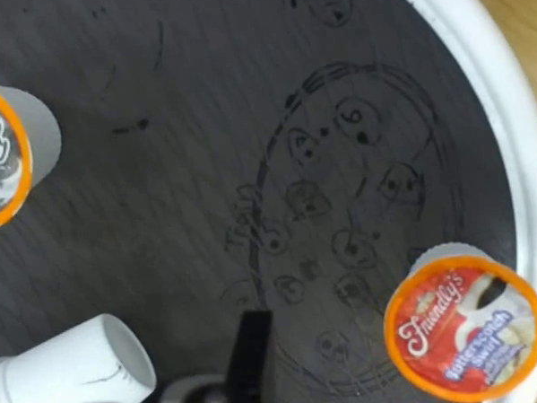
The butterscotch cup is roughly two inches across.
